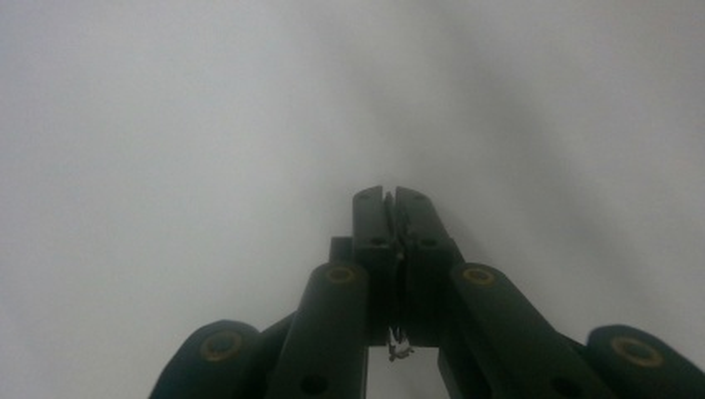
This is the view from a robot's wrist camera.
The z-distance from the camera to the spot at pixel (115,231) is 5 inches.
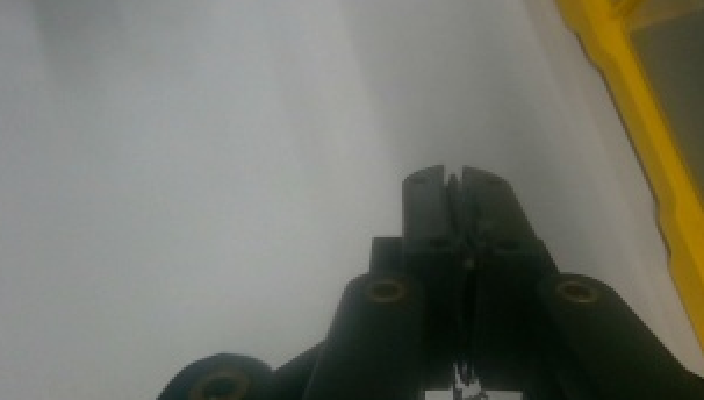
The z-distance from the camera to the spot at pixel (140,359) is 10 inches.
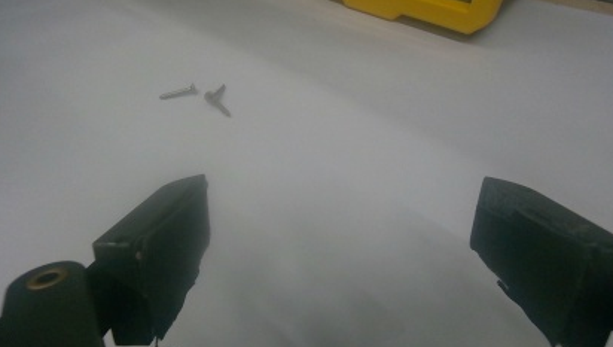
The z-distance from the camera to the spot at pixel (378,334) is 5 inches.
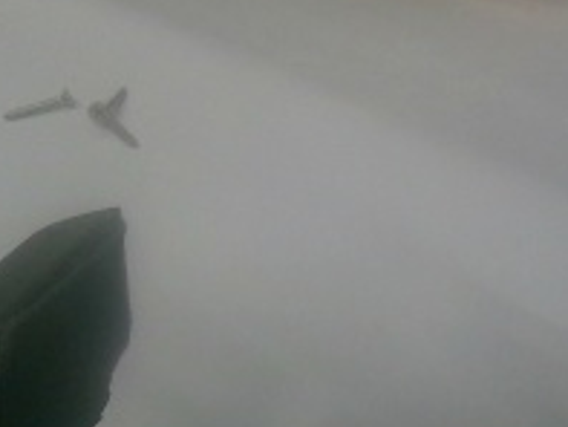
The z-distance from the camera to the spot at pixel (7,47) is 11 inches.
